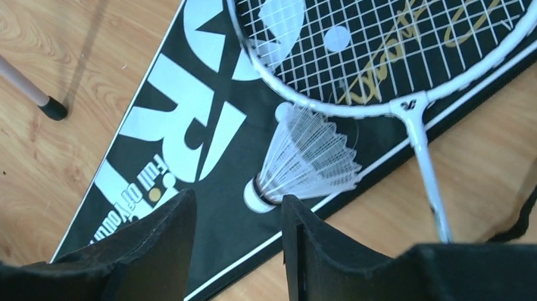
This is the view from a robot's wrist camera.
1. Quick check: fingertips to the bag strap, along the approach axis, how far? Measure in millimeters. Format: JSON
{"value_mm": 8}
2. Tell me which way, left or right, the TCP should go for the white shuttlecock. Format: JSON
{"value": "right"}
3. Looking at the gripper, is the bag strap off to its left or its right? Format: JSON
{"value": "right"}
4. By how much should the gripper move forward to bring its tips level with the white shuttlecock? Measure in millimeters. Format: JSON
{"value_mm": 36}
